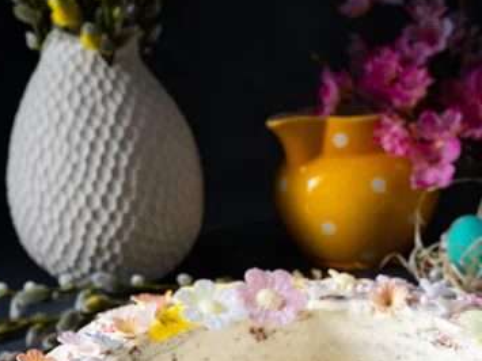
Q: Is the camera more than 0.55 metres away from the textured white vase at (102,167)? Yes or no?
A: yes
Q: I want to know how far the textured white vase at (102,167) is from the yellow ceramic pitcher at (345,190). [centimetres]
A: 16.8 centimetres
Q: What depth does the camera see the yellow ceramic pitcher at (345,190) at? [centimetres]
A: 118.8 centimetres
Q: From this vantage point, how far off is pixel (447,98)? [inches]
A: 48.5 inches
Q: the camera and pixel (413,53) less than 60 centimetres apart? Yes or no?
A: no
